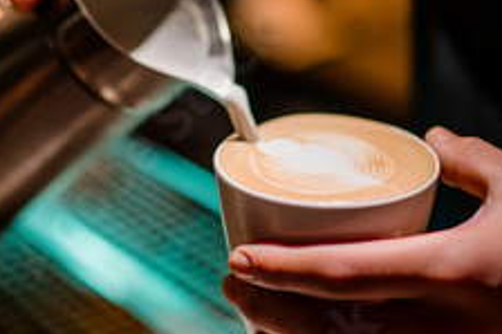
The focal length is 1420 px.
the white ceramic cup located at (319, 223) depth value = 22.3 inches.
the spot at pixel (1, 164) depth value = 28.5 inches.
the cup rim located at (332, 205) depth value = 22.1 inches.
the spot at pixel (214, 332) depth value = 32.4 inches.
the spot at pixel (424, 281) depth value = 21.8 inches.
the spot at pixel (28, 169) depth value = 28.6 inches.
